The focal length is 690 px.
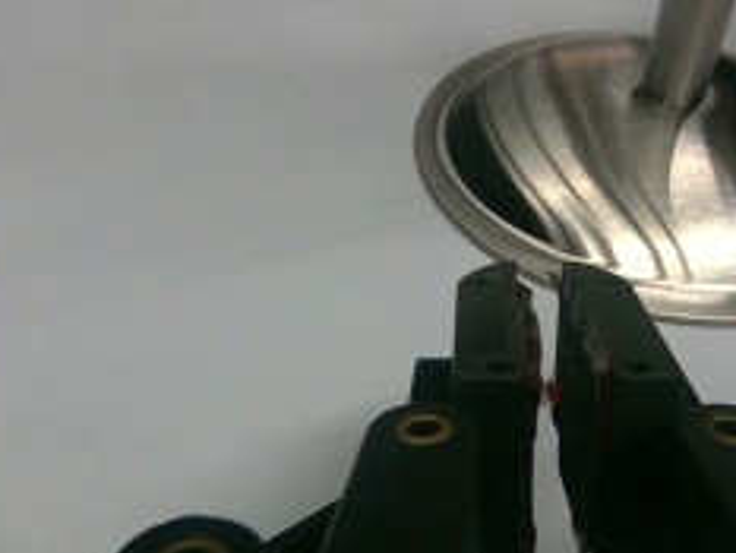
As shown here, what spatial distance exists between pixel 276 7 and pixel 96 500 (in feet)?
0.685

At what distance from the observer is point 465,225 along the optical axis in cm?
17.9

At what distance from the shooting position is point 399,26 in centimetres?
26.8

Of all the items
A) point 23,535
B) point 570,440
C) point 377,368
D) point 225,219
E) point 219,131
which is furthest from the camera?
point 219,131

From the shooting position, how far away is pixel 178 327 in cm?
16.4

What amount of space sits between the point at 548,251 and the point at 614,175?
0.039 m

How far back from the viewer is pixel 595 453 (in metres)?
0.073

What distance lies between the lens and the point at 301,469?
5.32 inches

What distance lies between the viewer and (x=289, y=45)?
0.259m

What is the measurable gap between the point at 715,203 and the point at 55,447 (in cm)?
16.8

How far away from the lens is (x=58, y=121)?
8.99 inches

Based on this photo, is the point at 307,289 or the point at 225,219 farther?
the point at 225,219

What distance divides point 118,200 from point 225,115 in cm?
4.7

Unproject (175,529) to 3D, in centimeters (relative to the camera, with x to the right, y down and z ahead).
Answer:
(-1.7, 2.3, 6.4)

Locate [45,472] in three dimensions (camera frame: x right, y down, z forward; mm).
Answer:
(-60, 37, 139)

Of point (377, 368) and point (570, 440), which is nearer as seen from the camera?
point (570, 440)

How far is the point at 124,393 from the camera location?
0.497ft

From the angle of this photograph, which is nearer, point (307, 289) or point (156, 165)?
point (307, 289)

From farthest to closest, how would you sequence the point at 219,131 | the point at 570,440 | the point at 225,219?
the point at 219,131, the point at 225,219, the point at 570,440

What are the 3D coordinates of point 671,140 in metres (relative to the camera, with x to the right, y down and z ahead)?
(0.088, -0.040, 0.189)

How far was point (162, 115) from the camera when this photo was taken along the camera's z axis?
0.228 meters

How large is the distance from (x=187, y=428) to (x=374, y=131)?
0.112 meters
